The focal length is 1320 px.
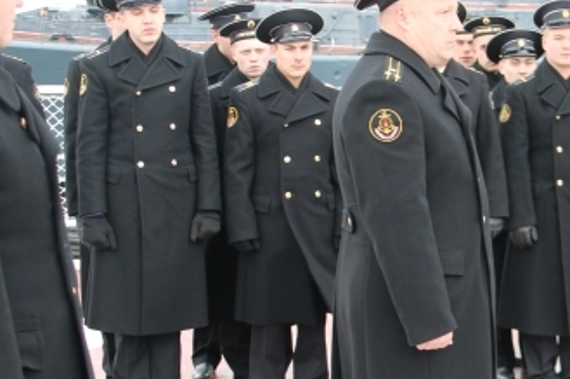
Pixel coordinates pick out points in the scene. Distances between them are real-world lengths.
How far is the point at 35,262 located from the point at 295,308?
348 centimetres

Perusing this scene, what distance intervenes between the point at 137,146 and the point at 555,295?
6.68 feet

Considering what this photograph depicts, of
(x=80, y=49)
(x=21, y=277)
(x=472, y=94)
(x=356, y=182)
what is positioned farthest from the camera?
(x=80, y=49)

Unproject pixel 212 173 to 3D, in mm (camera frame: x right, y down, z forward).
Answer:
(-317, -67, 5846)

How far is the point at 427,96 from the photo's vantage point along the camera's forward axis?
3515 millimetres

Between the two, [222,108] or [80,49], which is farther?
[80,49]

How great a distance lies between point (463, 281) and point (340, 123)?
538mm

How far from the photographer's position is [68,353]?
252 cm

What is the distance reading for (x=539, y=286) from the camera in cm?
610

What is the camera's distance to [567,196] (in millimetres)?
6105

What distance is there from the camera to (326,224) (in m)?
5.87

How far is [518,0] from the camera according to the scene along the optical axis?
2857cm

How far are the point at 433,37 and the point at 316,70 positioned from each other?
77.4 ft

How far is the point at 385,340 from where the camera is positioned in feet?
11.4

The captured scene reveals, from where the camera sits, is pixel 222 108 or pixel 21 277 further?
pixel 222 108

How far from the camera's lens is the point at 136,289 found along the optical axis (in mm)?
5694

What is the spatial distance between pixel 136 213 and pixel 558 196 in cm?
196

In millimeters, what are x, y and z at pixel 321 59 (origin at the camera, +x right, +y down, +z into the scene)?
(747, -2624, 26901)

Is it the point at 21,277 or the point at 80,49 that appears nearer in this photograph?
the point at 21,277

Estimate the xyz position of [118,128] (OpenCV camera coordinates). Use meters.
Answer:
(-0.71, -0.26, 5.73)

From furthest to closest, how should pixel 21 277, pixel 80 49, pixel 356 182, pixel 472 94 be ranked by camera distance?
pixel 80 49 → pixel 472 94 → pixel 356 182 → pixel 21 277

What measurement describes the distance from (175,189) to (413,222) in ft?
8.33

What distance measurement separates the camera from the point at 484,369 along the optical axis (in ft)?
11.7
